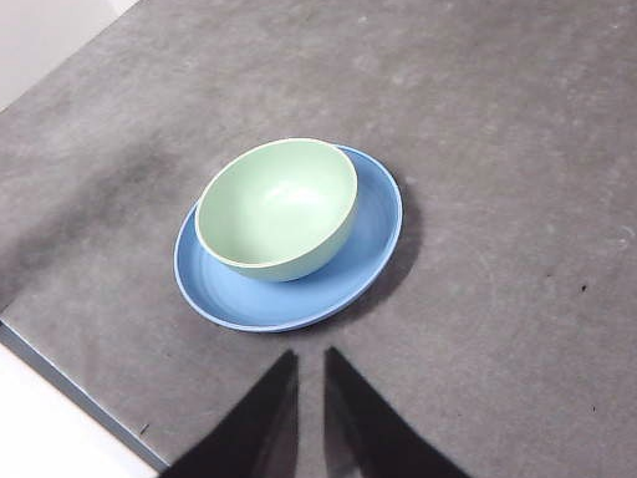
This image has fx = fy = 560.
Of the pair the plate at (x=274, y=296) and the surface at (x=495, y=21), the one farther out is the surface at (x=495, y=21).
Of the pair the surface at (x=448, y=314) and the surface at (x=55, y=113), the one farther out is the surface at (x=55, y=113).
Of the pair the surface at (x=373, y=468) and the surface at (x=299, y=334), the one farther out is the surface at (x=299, y=334).
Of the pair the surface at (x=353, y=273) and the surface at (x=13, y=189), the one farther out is the surface at (x=13, y=189).
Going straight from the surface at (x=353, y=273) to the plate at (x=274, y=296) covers 2.6in.
